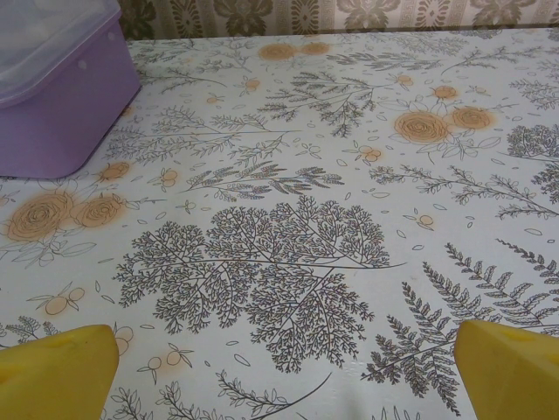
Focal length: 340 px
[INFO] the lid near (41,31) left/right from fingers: 0.154 m left.
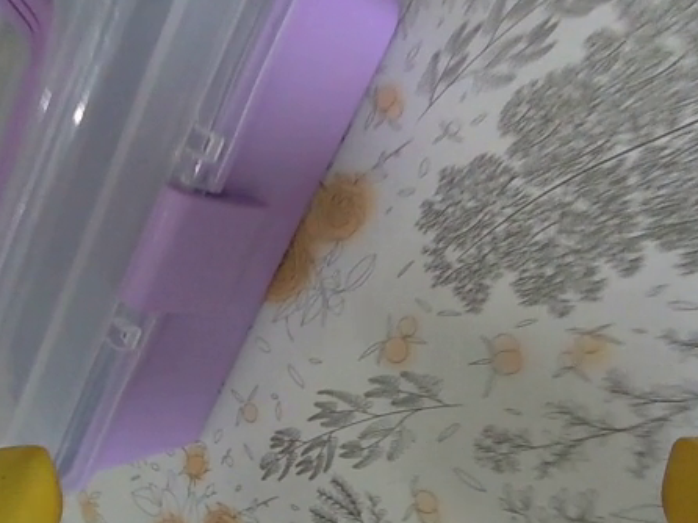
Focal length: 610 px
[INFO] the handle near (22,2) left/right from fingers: 0.115 m left.
